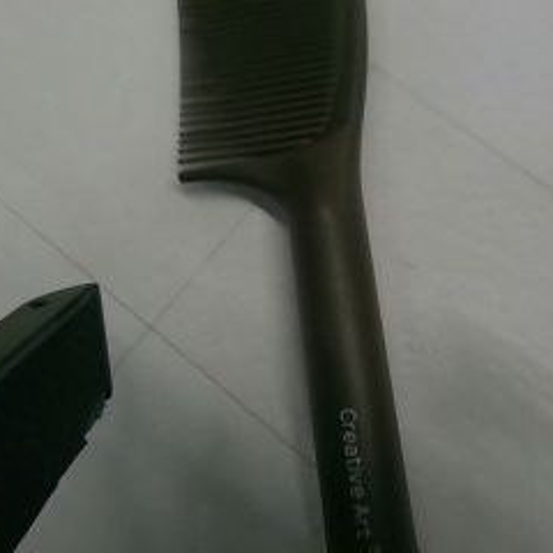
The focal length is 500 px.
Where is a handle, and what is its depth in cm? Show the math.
Pixel: (351, 395)
Endpoints: (310, 371), (385, 361)
Apparent span = sqrt((385 - 310)^2 + (371 - 361)^2) = 76 px
Real span: about 1.8 cm
Depth = focal length * real span / apparent span = 500 * 1.8 / 76 = 11.8 cm
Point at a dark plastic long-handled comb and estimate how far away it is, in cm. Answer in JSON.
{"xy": [273, 51], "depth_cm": 13.9}
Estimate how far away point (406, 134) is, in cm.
13.7
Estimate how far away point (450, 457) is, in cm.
12.2
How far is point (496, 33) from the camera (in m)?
0.142
